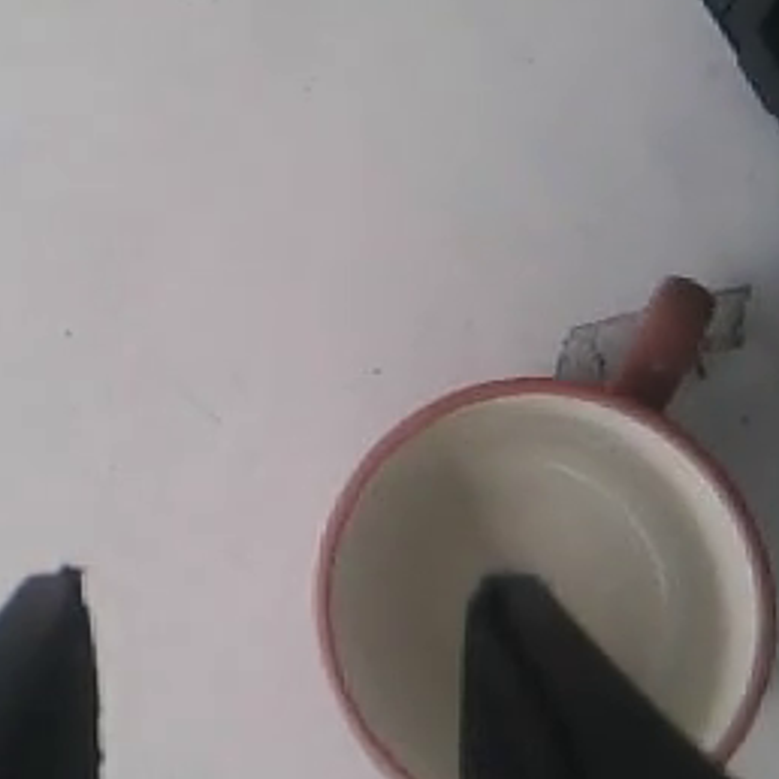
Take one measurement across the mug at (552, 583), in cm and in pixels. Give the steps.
Real size: about 8.1 cm
Opposite edges: (317, 635), (759, 538)
Apparent size = sqrt((759 - 317)^2 + (635 - 538)^2) = 453 px
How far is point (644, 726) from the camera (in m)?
0.091
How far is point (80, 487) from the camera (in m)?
0.376
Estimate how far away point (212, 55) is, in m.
0.398
